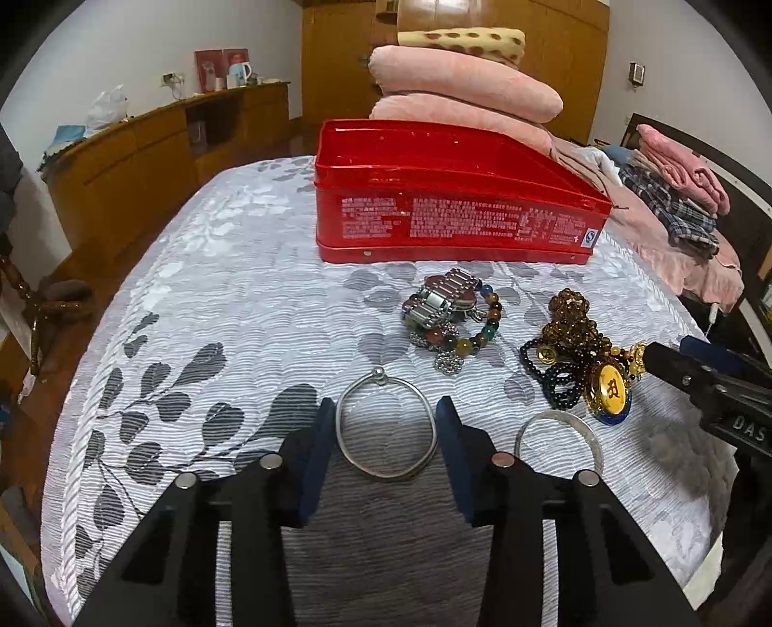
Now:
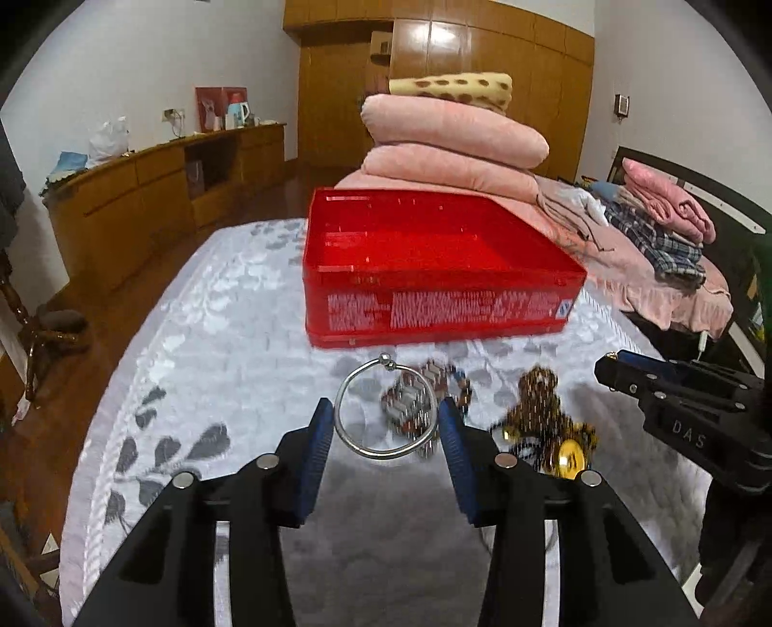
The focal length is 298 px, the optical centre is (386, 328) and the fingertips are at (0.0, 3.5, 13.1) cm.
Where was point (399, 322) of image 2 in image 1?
[419, 231]
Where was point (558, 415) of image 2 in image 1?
[596, 336]
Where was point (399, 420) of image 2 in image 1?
[425, 325]
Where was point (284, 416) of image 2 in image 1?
[289, 330]
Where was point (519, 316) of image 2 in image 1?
[545, 237]
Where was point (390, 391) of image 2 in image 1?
[412, 297]
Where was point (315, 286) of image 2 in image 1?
[328, 190]
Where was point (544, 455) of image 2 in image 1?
[584, 379]
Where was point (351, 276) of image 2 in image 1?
[369, 174]
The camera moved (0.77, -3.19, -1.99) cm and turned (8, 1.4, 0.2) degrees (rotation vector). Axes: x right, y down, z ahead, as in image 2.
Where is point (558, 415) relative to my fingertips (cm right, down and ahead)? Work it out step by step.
Match in image 1: (596, 336)
Lens distortion: too large to triangulate
Depth by eye ≈ 16.1 cm
Right of the camera ≈ 11.0 cm
Down from the camera ≈ 5.5 cm
Offset = (right, down, depth) - fingertips = (11.0, 5.5, 16.1) - (0.0, 3.5, 13.1) = (11.0, 2.0, 3.0) cm
Between the fingers? no
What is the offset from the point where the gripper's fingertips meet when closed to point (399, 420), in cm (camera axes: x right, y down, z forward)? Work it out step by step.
Match in image 1: (425, 325)
Lens distortion: too large to triangulate
Depth by eye ≈ 15.5 cm
Right of the camera ≈ 0.7 cm
Down from the camera ≈ 5.0 cm
Offset = (right, down, depth) - fingertips = (0.7, 5.0, 15.5) - (0.0, 3.5, 13.1) = (0.7, 1.5, 2.4) cm
Between the fingers? no
